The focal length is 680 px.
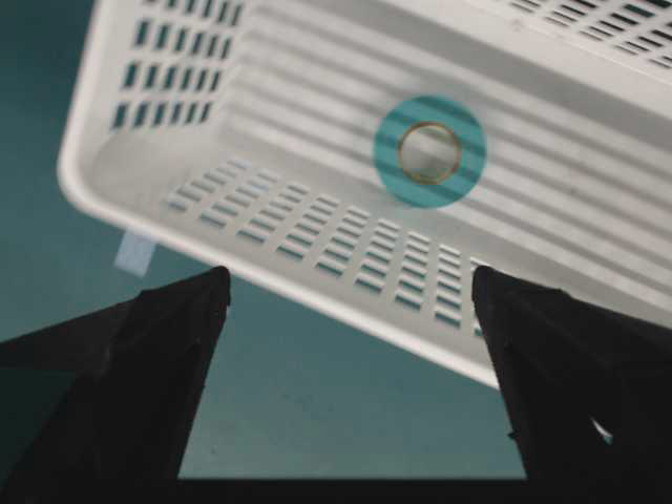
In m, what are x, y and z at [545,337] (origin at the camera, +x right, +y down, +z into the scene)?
(0.036, 0.013, 0.116)

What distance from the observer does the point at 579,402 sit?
4.18 inches

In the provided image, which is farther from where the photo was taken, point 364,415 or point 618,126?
point 364,415

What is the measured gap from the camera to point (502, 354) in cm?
14.0

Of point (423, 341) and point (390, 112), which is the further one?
point (390, 112)

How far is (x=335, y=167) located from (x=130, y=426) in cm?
23.6

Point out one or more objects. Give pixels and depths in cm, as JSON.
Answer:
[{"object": "tape", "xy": [429, 152], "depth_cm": 33.1}, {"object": "white basket", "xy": [101, 158], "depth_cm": 24.2}]

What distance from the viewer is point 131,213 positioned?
233 millimetres

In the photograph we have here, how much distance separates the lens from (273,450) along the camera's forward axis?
0.39 meters

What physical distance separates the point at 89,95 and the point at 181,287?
0.12 metres

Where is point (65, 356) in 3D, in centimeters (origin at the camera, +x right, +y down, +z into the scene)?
(-3.8, 1.3, 9.6)

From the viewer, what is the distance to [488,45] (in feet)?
1.03

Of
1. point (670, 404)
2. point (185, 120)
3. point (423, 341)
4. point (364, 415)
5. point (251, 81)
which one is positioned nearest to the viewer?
point (670, 404)

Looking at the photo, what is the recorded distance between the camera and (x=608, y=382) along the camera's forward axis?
93 millimetres

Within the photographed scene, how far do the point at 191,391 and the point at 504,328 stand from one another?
6.4cm

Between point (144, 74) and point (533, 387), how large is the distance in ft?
0.62

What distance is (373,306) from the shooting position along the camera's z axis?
237 mm

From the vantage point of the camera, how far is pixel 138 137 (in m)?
0.27
